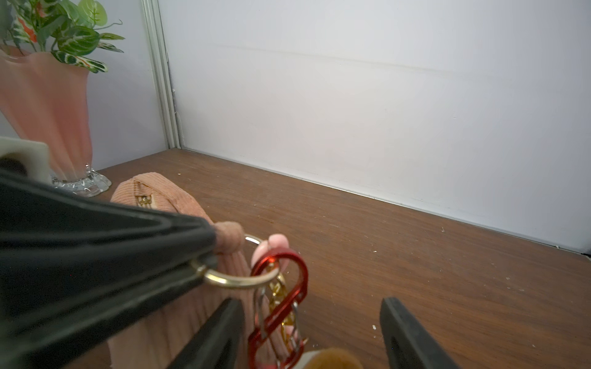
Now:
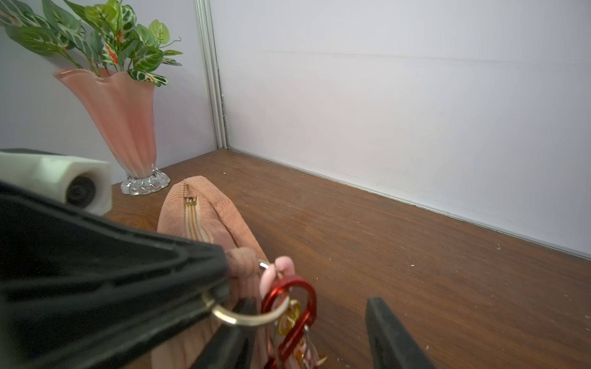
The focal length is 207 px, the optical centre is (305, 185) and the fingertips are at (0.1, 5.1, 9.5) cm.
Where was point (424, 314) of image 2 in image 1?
[387, 292]
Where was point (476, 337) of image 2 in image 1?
[429, 306]
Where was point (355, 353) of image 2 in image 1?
[329, 337]
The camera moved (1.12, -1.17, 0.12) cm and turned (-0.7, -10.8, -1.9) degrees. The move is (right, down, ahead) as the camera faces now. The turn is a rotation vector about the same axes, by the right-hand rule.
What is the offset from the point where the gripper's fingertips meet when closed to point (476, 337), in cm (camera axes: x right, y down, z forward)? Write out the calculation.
Match in image 1: (429, 306)
Lens distortion: small, but non-square pixels can throw off triangulation
Depth ≈ 23.6 cm
Right of the camera ≈ 19.4 cm
Down from the camera ≈ 16.3 cm
Offset = (right, down, depth) - fingertips = (19.4, 16.3, 23.6) - (0.1, 5.1, 9.5) = (19.3, 11.2, 14.1) cm
Is that point where the fingertips would close? no
